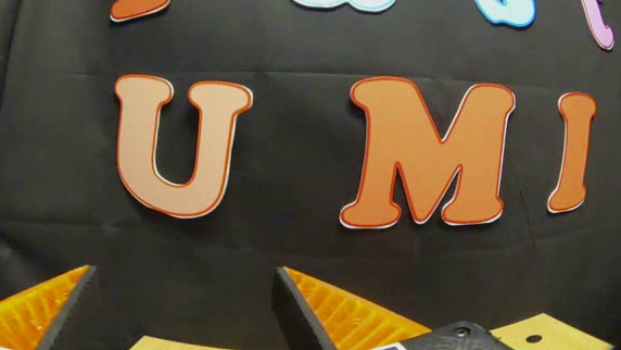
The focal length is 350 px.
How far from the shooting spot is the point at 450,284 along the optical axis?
2.375 ft

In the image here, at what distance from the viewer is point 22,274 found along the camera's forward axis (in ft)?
2.02

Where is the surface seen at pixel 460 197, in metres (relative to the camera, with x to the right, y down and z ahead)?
(0.315, 0.061, 0.671)

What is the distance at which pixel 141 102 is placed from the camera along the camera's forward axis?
0.60 metres

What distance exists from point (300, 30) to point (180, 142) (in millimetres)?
336

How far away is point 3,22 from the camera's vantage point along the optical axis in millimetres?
485

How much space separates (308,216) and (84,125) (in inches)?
20.33

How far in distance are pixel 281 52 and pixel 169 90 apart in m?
0.23

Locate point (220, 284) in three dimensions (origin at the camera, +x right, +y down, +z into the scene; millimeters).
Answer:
(-177, 276, 716)

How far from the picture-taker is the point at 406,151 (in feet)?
2.11

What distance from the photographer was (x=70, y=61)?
0.57 metres

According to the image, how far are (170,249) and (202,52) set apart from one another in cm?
47.4

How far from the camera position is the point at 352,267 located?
0.70 metres

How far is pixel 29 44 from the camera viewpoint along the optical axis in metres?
0.54

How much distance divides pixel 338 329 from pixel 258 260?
24.30 inches

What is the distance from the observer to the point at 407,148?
2.108 ft

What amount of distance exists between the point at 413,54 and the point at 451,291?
22.79 inches

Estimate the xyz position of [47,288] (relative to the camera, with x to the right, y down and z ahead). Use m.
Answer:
(-0.096, 0.057, 0.102)
